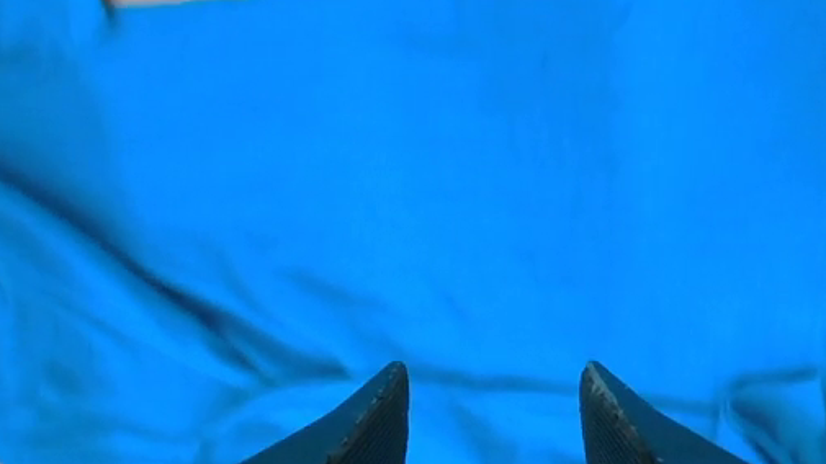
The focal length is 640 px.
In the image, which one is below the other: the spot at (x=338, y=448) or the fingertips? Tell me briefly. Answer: The spot at (x=338, y=448) appears below the fingertips in the image.
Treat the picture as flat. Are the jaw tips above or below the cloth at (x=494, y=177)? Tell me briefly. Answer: In the picture, the jaw tips are below the cloth at (x=494, y=177).
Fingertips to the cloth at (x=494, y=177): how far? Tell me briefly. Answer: It measures 17.5 centimetres.
